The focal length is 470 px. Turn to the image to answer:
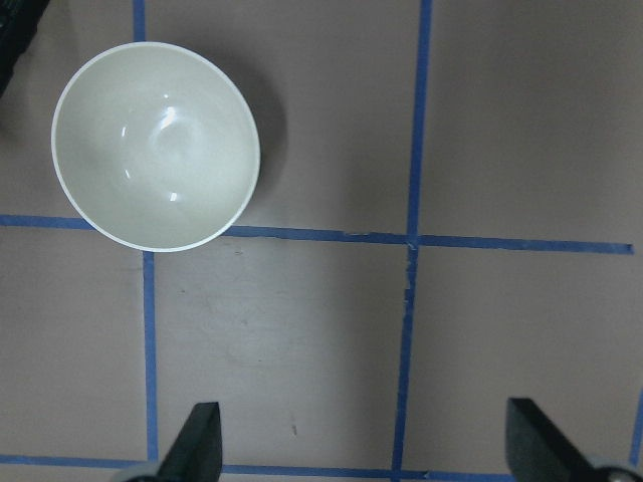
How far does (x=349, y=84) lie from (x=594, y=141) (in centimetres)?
22.3

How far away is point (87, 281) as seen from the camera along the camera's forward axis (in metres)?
0.43

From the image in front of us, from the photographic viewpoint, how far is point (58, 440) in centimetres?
45.5

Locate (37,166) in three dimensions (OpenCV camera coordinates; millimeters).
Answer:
(-253, -68, 411)

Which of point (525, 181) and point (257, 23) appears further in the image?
point (525, 181)

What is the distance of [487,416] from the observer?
1.508 feet

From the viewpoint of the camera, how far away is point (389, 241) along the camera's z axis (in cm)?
42.6

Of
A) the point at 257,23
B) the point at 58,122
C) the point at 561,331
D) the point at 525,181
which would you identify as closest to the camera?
the point at 58,122

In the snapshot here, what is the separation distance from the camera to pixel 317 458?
1.522 ft

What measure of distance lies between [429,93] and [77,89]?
0.28 metres

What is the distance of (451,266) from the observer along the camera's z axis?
43.1cm

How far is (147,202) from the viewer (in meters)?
0.40

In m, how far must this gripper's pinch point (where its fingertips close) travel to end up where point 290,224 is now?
0.28

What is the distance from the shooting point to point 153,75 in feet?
1.20

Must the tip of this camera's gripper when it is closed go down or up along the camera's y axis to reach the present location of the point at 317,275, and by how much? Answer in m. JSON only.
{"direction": "up", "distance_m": 0.027}

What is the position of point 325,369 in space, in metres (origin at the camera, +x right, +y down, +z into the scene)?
(0.001, 0.121, 0.447)

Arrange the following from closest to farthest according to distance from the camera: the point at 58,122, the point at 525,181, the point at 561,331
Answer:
1. the point at 58,122
2. the point at 525,181
3. the point at 561,331

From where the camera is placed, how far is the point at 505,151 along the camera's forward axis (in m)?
0.41

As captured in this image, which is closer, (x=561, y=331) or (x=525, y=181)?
(x=525, y=181)

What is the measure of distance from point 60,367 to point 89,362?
0.093ft

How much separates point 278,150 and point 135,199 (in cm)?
13.0

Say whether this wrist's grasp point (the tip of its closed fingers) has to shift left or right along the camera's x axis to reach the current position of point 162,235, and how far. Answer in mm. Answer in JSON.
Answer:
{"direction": "left", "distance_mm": 142}

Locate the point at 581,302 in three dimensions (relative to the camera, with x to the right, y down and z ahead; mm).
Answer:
(243, 57, 440)

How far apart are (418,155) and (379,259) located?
100 millimetres

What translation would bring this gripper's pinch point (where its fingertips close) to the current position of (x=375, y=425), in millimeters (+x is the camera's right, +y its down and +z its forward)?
(38, 122, 299)

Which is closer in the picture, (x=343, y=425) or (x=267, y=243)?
(x=267, y=243)

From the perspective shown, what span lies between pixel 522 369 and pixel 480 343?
0.165 feet
